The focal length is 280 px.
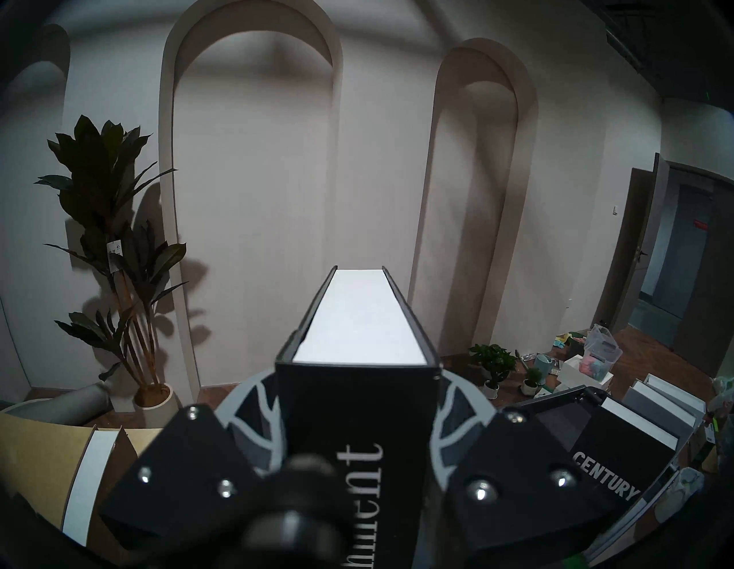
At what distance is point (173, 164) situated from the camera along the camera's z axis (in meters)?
1.255

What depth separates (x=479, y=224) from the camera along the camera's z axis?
75.92 inches

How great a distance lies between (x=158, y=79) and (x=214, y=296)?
3.607 ft

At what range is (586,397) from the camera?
621mm

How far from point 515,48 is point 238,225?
191.6cm

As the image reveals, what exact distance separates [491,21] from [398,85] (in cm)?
76.0

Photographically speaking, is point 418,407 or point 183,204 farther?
point 183,204

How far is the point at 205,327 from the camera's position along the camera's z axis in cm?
159.2

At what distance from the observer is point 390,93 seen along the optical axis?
50.29 inches

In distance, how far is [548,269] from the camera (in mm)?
2034

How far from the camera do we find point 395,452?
8.2 cm

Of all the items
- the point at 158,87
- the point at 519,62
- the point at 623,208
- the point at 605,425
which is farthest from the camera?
the point at 623,208

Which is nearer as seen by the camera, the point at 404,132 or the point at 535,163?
the point at 404,132

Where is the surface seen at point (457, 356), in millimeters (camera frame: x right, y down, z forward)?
(802, 610, 2255)

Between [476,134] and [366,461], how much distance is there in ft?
6.686

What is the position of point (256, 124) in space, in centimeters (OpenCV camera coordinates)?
(-51.5, -78.9, 131.3)

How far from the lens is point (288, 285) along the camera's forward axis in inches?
65.13

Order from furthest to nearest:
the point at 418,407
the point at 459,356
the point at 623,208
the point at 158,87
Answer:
the point at 623,208 → the point at 459,356 → the point at 158,87 → the point at 418,407

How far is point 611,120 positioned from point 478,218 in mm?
1853

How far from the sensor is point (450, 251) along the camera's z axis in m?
1.930

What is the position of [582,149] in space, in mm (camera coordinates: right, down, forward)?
(1629, -976, 1760)

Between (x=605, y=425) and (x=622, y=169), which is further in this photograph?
(x=622, y=169)

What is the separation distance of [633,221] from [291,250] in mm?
3630
